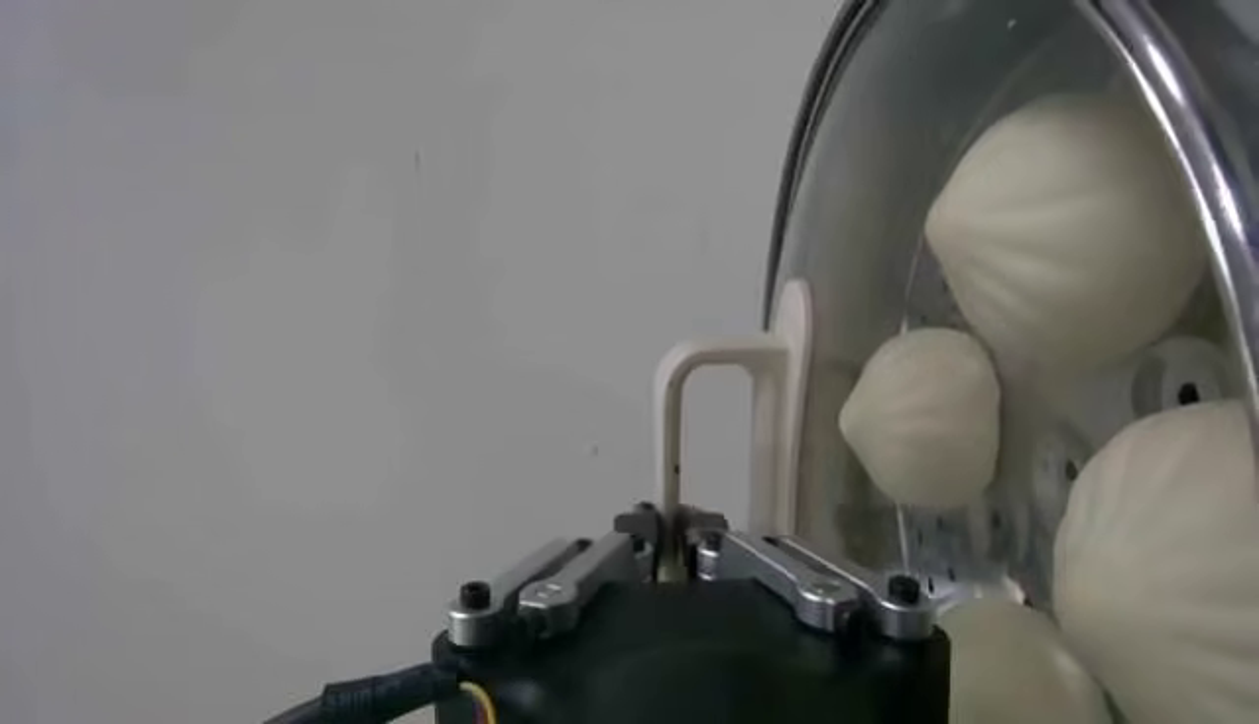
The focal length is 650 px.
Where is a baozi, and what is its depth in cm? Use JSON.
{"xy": [919, 416], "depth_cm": 25.0}
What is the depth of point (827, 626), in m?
0.15
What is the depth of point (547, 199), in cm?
48.2
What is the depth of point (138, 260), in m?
0.50
